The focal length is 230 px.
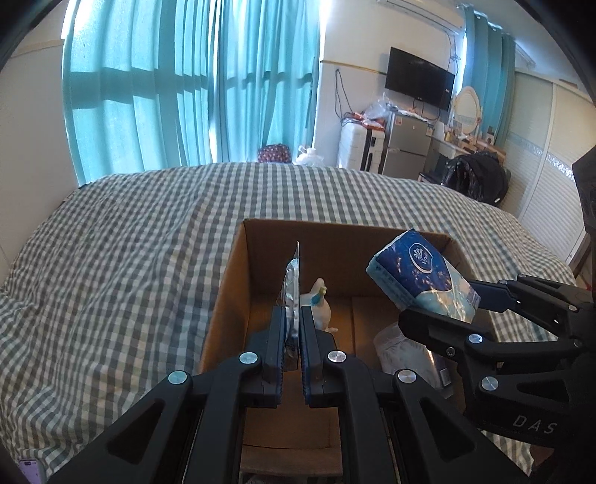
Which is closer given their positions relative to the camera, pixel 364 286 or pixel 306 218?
pixel 364 286

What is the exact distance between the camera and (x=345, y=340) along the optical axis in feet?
0.749

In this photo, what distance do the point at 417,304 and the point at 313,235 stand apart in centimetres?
11.6

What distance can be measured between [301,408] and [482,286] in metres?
0.182

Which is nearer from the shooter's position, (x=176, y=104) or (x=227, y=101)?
(x=176, y=104)

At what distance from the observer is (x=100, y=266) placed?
0.263m

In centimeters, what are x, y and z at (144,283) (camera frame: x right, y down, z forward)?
(-17.9, 3.5, 24.1)

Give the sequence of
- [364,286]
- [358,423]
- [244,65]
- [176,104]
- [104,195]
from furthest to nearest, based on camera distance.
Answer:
[244,65] → [176,104] → [104,195] → [364,286] → [358,423]

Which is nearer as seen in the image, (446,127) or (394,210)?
(394,210)

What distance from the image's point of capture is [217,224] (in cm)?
33.5

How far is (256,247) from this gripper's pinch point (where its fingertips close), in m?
0.097

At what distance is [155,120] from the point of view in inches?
33.74

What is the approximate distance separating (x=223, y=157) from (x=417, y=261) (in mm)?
2226

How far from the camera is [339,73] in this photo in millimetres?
1465

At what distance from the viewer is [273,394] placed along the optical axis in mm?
66

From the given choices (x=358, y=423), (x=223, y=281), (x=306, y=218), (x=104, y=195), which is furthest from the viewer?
(x=104, y=195)

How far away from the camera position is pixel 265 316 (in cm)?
24.2

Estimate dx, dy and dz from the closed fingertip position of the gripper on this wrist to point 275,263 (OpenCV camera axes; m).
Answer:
(-0.014, -0.027, 0.095)

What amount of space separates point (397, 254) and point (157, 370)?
225 millimetres

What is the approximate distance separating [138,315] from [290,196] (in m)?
0.299

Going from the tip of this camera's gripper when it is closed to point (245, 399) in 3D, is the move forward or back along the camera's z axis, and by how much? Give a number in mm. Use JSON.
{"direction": "back", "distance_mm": 64}

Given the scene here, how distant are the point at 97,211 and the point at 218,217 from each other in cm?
29.2

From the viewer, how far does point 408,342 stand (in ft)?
0.584

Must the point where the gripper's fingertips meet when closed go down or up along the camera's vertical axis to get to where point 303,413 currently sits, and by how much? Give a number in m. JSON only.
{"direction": "down", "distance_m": 0.111}

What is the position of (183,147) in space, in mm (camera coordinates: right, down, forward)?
(-634, -647, 1160)

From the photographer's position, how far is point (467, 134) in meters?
1.536

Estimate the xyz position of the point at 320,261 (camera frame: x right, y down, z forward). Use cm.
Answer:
(3.1, 0.6, 22.3)
